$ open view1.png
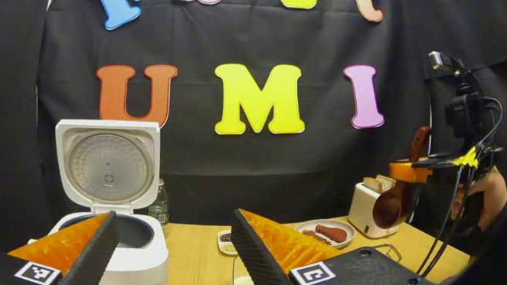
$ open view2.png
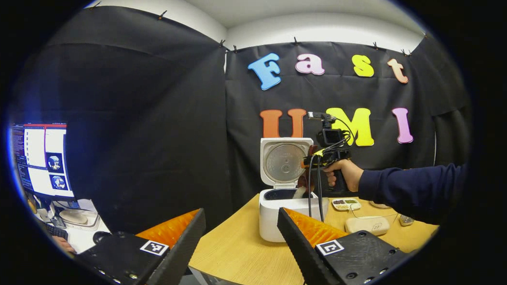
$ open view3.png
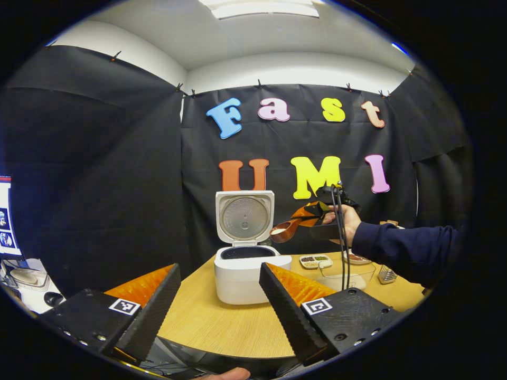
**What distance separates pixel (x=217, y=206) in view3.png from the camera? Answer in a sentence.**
The distance between the lens and pixel (x=217, y=206) in view3.png is 24.4 inches.

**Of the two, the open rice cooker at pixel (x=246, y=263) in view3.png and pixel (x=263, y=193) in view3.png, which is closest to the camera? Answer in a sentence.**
Between the open rice cooker at pixel (x=246, y=263) in view3.png and pixel (x=263, y=193) in view3.png, the lens is nearest to the open rice cooker at pixel (x=246, y=263) in view3.png.

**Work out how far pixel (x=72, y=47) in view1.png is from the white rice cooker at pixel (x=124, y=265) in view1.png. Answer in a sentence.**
A string stretched from pixel (x=72, y=47) in view1.png to the white rice cooker at pixel (x=124, y=265) in view1.png would measure 35.9 inches.

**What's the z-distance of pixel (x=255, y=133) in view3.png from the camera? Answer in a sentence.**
The camera is separated from pixel (x=255, y=133) in view3.png by 41.3 inches.

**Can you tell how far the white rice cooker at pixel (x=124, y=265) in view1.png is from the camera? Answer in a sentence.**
From where the picture was taken, the white rice cooker at pixel (x=124, y=265) in view1.png is about 10.1 inches away.

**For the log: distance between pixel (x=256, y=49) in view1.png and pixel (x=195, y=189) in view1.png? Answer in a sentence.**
The 3D distance between pixel (x=256, y=49) in view1.png and pixel (x=195, y=189) in view1.png comes to 24.7 inches.

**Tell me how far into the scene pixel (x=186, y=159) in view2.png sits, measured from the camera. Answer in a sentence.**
The depth of pixel (x=186, y=159) in view2.png is 31.4 inches.

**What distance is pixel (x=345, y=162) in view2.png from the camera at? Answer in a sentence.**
In camera coordinates, pixel (x=345, y=162) in view2.png has a depth of 14.7 inches.

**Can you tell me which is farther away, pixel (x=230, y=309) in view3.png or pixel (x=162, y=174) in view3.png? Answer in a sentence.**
In terms of distance to the camera, between pixel (x=230, y=309) in view3.png and pixel (x=162, y=174) in view3.png the larger belongs to pixel (x=162, y=174) in view3.png.

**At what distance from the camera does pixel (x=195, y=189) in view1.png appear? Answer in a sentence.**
Pixel (x=195, y=189) in view1.png sits 33.4 inches from the camera.

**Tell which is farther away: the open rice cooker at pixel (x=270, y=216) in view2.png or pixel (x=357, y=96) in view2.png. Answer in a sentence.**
Between the open rice cooker at pixel (x=270, y=216) in view2.png and pixel (x=357, y=96) in view2.png, the more distant from the lens is pixel (x=357, y=96) in view2.png.

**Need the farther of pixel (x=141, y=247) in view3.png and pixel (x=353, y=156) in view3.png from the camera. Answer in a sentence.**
Given pixel (x=141, y=247) in view3.png and pixel (x=353, y=156) in view3.png, the farther one from the lens is pixel (x=353, y=156) in view3.png.

